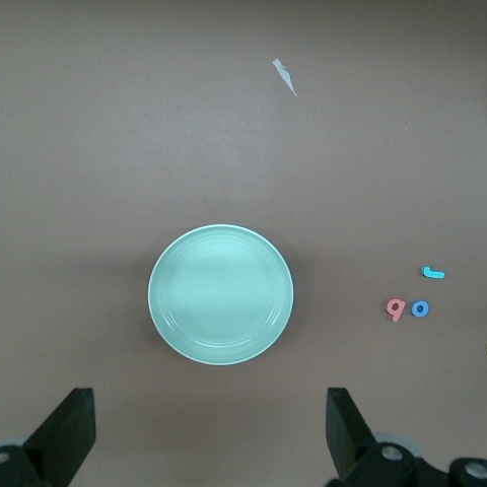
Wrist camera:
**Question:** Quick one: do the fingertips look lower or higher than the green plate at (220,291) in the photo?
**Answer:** lower

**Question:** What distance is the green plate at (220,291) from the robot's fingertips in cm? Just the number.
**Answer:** 39.5

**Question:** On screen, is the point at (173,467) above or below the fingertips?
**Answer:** below

